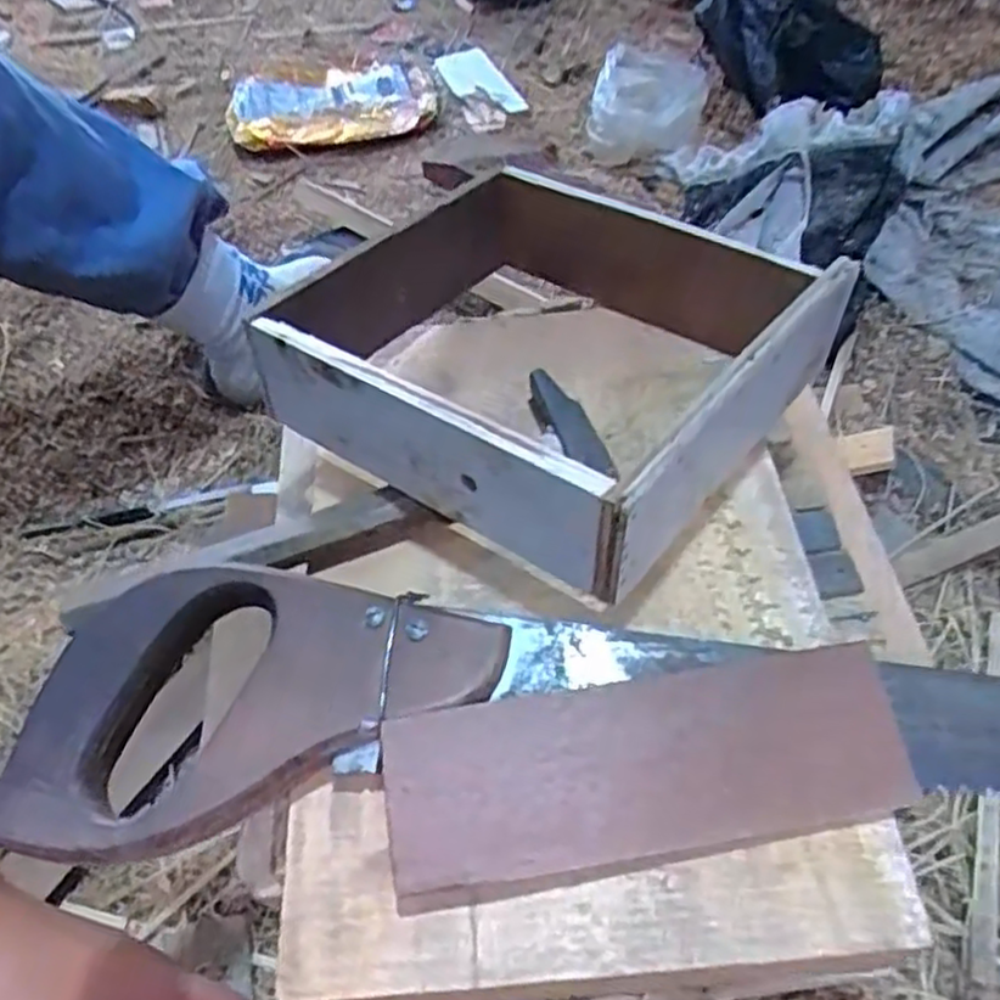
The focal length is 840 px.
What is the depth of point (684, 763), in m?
0.254
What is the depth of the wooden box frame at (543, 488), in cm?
35.1
